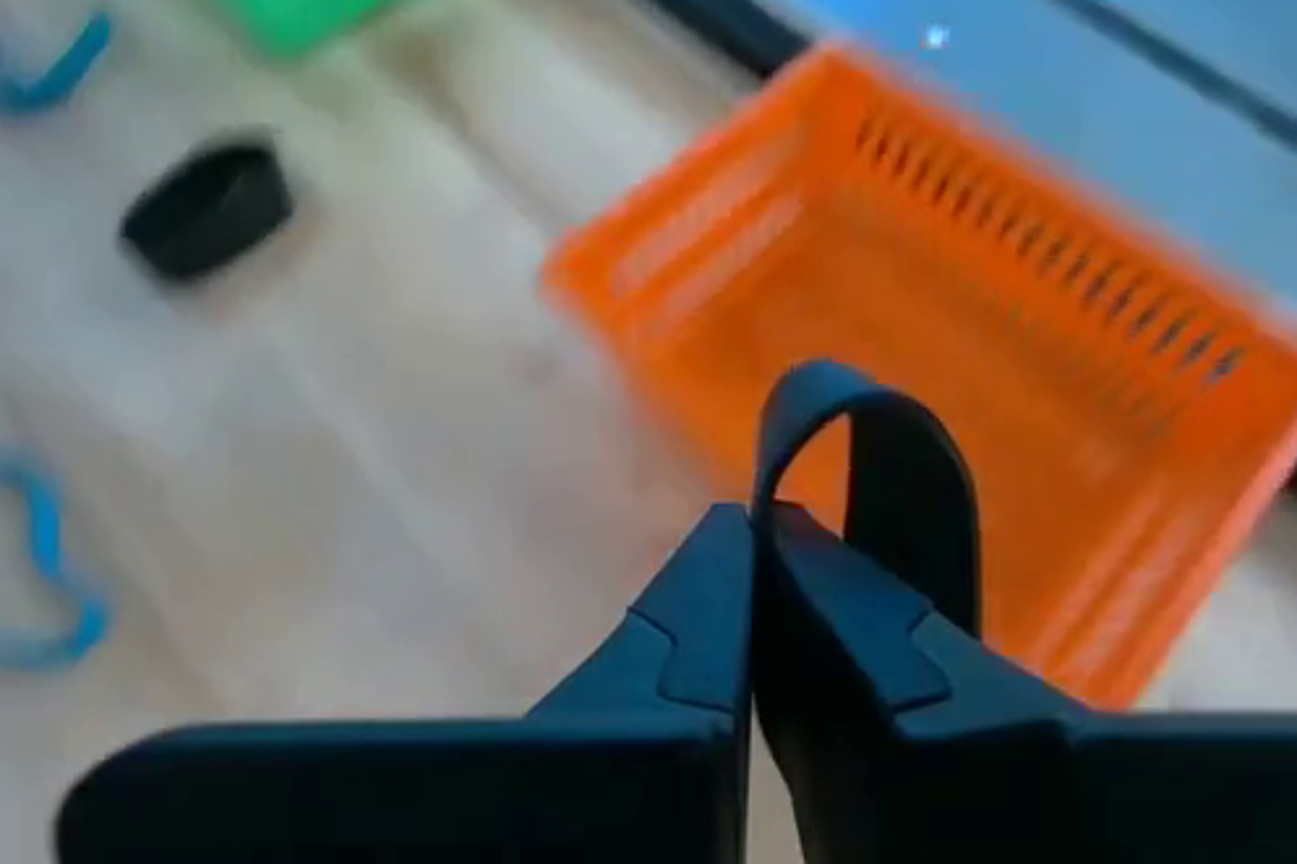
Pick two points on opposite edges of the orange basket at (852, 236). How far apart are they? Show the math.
True size ≈ 15.1 cm
Edges: (651, 180), (1239, 545)
Size in the image = √((1239 − 651)² + (545 − 180)²) = 692 px
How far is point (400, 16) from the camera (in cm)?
32.2
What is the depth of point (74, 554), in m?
0.223
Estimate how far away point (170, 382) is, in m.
0.248
